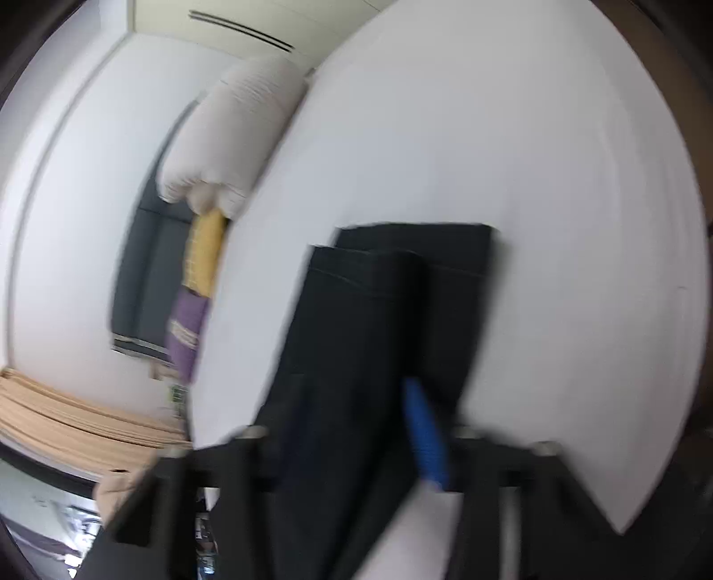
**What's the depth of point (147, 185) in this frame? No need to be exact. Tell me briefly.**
Point (147, 185) sits about 134 cm away.

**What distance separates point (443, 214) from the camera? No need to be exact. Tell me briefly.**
About 16 cm from the camera.

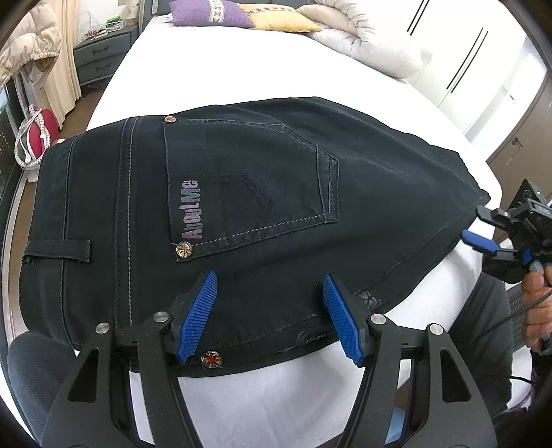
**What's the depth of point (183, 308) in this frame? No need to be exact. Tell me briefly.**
Point (183, 308) sits about 8 cm away.

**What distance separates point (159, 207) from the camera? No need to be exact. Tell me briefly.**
About 12 cm from the camera.

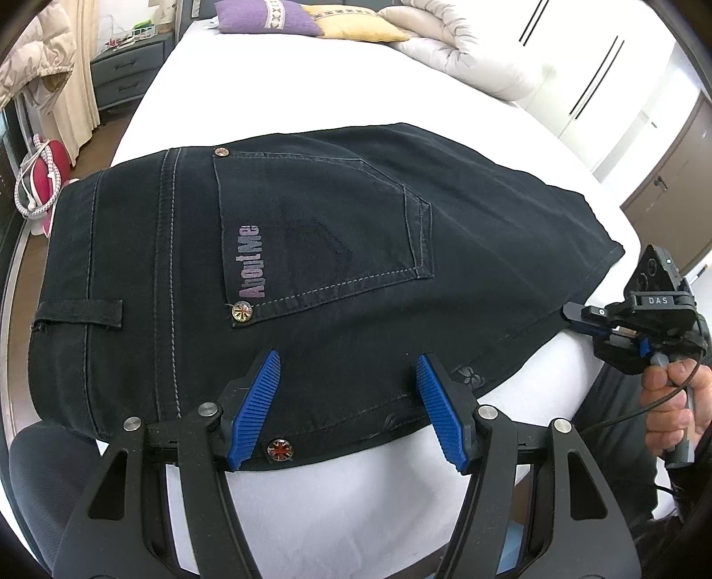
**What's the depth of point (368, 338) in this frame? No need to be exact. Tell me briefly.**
Point (368, 338) sits about 13 cm away.

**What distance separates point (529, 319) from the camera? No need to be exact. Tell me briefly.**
About 16 cm from the camera.

